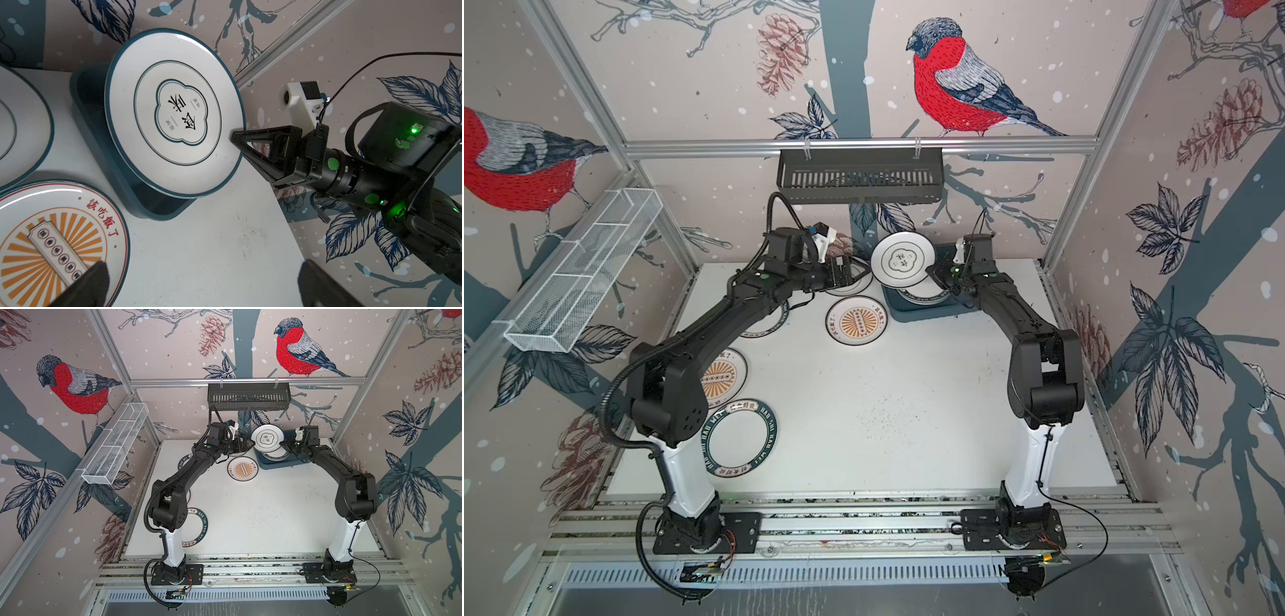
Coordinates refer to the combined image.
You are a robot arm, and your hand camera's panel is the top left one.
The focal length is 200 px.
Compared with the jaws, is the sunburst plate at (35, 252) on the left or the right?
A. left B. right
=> A.
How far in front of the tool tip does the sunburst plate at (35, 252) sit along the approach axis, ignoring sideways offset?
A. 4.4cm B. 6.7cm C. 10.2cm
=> C.
